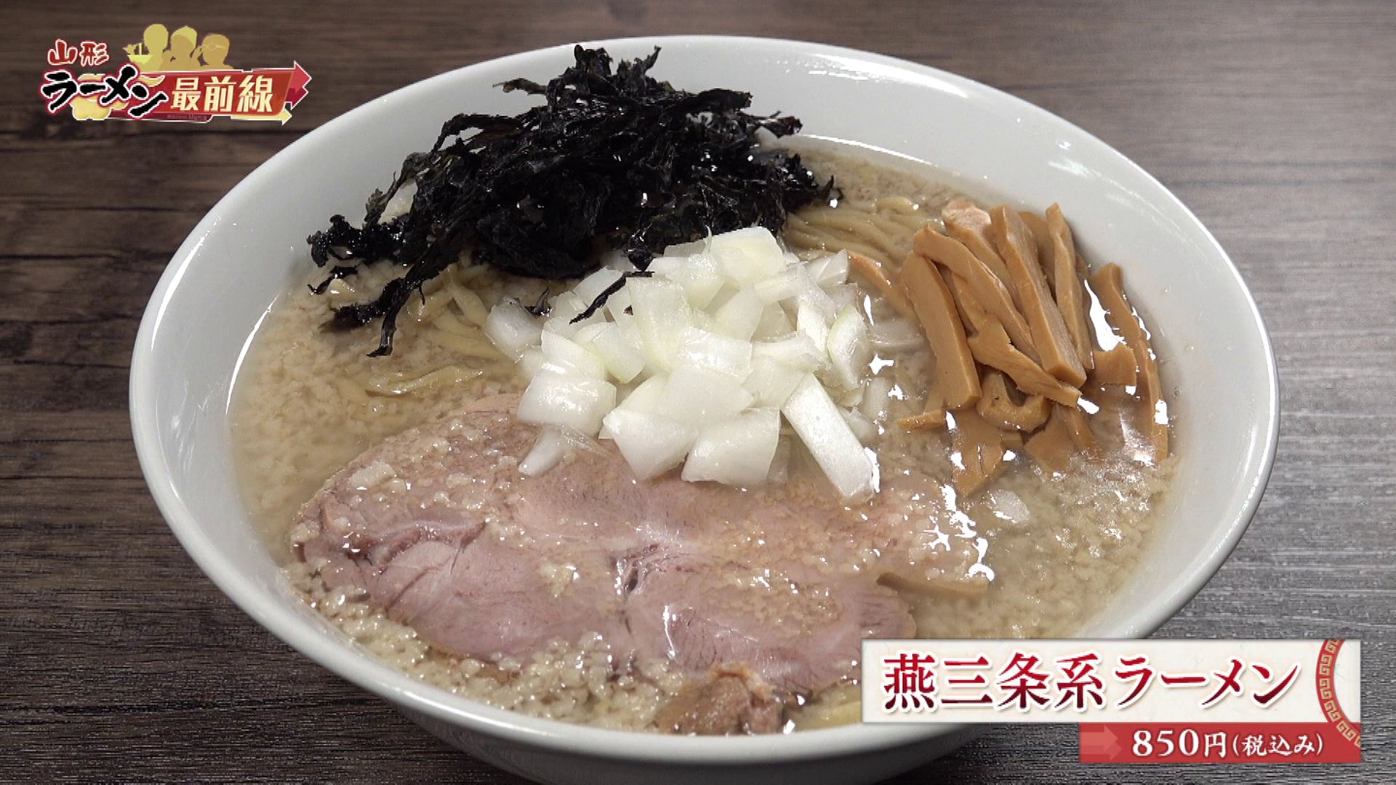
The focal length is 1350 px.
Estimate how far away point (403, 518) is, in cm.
25.8
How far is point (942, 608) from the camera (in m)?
0.253
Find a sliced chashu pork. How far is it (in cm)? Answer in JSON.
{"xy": [617, 554], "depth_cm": 25.3}
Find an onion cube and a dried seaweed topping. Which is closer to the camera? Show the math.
Onion cube: at (831, 440), depth ≈ 27.1 cm
Dried seaweed topping: at (573, 184), depth ≈ 30.6 cm
Compare the depths: 27.1 < 30.6
Closer: onion cube
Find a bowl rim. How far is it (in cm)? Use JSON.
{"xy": [566, 731], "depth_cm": 20.7}
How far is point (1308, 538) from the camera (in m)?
0.297
